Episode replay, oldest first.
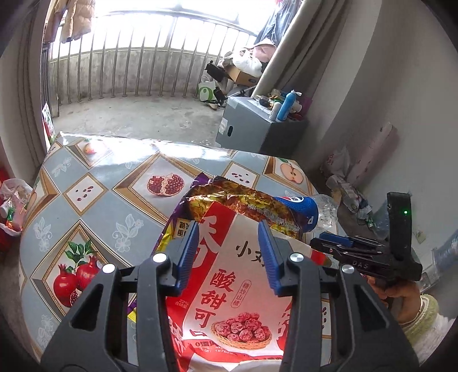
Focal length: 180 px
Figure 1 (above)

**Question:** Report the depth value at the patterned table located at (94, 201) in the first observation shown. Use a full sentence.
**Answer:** The patterned table located at (94, 201) in the first observation shown is at a depth of 0.21 metres.

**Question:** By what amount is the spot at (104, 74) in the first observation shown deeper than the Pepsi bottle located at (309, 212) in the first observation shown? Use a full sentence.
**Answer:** The depth gap between the Pepsi bottle located at (309, 212) in the first observation shown and the farther spot at (104, 74) in the first observation shown is 1.04 metres.

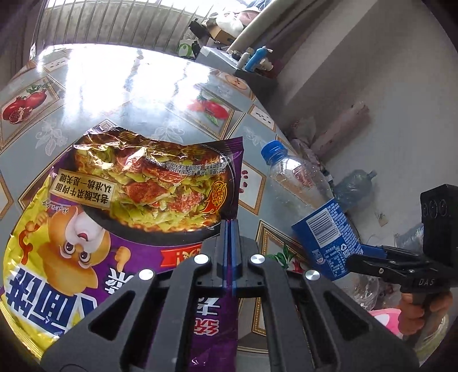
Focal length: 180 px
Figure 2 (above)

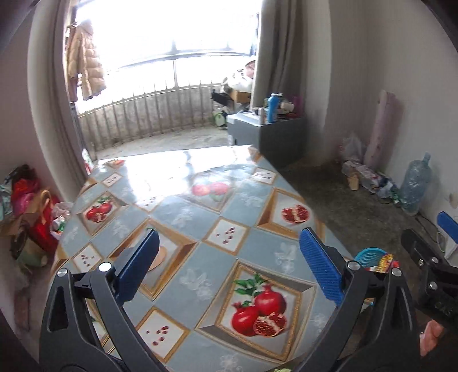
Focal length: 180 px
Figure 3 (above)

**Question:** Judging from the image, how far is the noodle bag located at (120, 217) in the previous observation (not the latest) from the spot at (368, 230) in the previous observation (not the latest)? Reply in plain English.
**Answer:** Straight-line distance, the noodle bag located at (120, 217) in the previous observation (not the latest) to the spot at (368, 230) in the previous observation (not the latest): 1.93 metres.

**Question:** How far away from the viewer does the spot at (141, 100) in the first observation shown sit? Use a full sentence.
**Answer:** The camera depth at the spot at (141, 100) in the first observation shown is 1.61 metres.

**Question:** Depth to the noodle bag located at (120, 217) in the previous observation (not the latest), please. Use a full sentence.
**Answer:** The noodle bag located at (120, 217) in the previous observation (not the latest) lies at roughly 0.11 metres from the camera.

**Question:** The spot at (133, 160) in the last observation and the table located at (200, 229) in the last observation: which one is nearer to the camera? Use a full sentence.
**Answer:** Of the spot at (133, 160) in the last observation and the table located at (200, 229) in the last observation, the lower depth value goes to the table located at (200, 229) in the last observation.

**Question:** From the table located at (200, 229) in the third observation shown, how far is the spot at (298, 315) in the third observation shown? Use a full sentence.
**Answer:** The spot at (298, 315) in the third observation shown lies at a distance from the table located at (200, 229) in the third observation shown of about 0.23 metres.

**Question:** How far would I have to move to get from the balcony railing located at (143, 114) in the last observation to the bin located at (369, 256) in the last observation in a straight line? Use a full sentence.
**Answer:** The Euclidean distance from the balcony railing located at (143, 114) in the last observation to the bin located at (369, 256) in the last observation measures 2.61 metres.

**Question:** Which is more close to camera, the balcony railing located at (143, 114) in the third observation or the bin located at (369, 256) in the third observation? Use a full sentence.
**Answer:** Comparing the balcony railing located at (143, 114) in the third observation with the bin located at (369, 256) in the third observation, the nearer to the camera is the bin.

